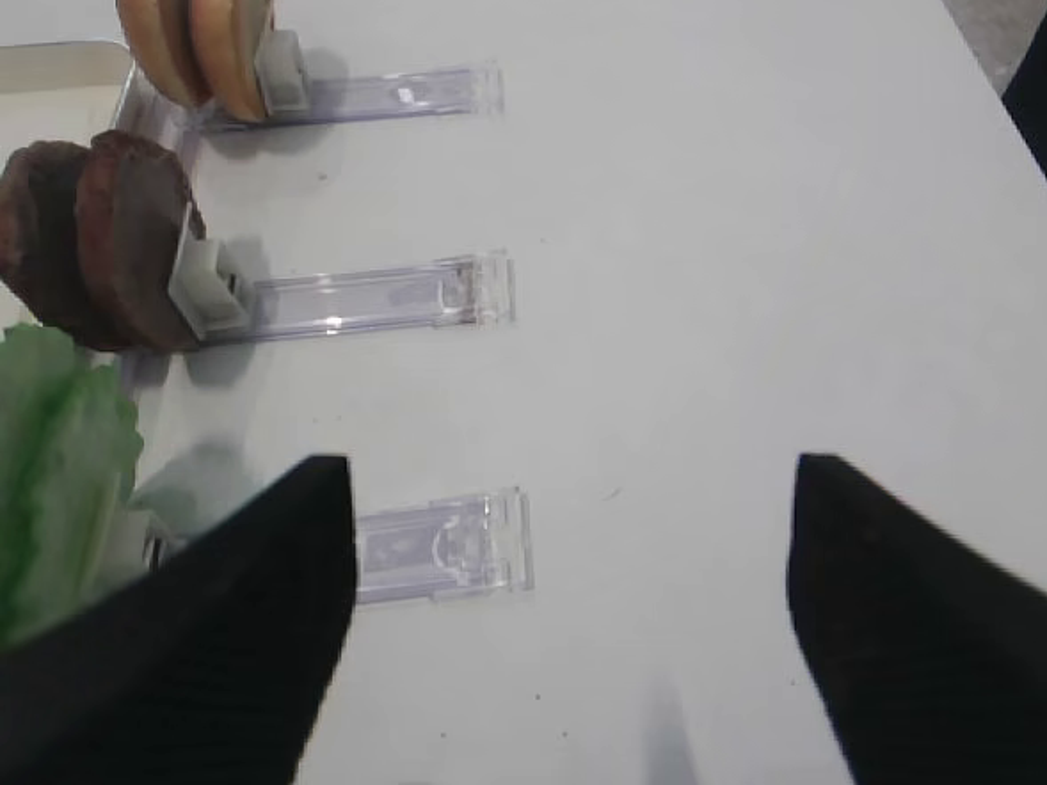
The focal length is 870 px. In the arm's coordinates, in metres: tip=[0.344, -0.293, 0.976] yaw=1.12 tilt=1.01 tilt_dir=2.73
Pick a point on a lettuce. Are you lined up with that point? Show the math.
Lettuce: pixel (63, 466)
Where the gripper would land if lowered straight down: (598, 775)
Offset right in the image ≈ -0.155 m
Offset up in the image ≈ 0.068 m
Image right, in the arm's axes = (cos(yaw), sin(yaw)) = (cos(1.12), sin(1.12)) = (0.436, 0.900)
Image up, in the arm's axes = (-sin(yaw), cos(yaw)) = (-0.900, 0.436)
Move = offset right × image right + offset up × image up = -0.155 × (0.436, 0.900) + 0.068 × (-0.900, 0.436) = (-0.129, -0.110) m
Goal = tip + move = (0.344, -0.293) + (-0.129, -0.110) = (0.215, -0.403) m
Distance to move = √((-0.129)² + (-0.110)²) = 0.170 m
Lined up (within 0.02 m)? 0.170 ≥ 0.02, so no
